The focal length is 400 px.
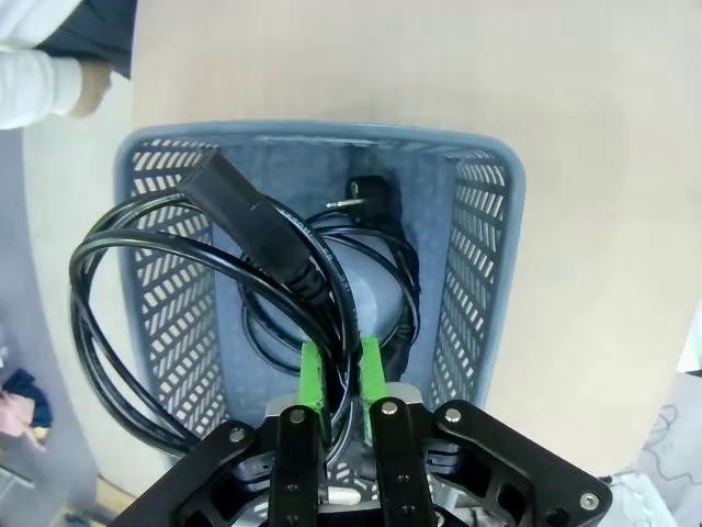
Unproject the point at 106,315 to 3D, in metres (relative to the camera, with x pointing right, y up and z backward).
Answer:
(-0.985, -0.183, -1.375)

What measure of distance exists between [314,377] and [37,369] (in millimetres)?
2257

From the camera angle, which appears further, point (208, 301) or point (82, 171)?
point (82, 171)

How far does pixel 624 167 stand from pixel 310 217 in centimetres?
28.5

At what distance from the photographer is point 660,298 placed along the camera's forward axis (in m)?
0.33

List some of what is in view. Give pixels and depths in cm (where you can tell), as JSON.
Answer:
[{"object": "blue-grey perforated plastic basket", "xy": [483, 276], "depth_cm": 23.1}, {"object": "thin black coiled power cord", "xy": [95, 332]}]

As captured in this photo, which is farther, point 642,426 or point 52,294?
point 52,294

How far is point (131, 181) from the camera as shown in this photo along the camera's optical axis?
0.20 metres

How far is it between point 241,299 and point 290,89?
18.1 cm

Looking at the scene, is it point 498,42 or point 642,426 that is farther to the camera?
point 642,426

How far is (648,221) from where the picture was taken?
12.06 inches

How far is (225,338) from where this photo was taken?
14.28 inches

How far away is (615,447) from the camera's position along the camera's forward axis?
0.39 meters

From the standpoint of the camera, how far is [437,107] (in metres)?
0.29

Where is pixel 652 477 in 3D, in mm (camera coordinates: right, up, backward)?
(1571, -1089, -1454)

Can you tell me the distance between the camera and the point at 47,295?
4.683 ft

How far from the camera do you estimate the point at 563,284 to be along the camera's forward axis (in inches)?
13.05

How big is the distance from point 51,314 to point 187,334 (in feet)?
5.67
